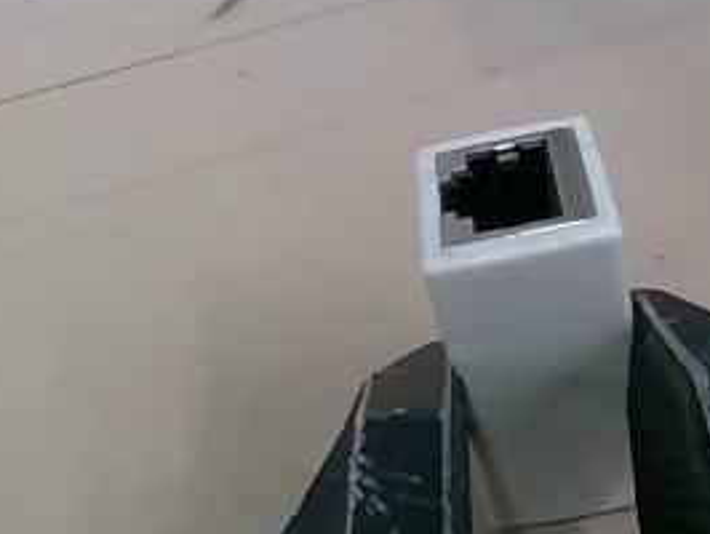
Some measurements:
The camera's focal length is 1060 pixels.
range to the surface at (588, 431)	9.6 cm
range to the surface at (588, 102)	15.3 cm
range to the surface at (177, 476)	11.1 cm
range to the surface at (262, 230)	14.3 cm
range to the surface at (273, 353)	12.2 cm
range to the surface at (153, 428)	11.7 cm
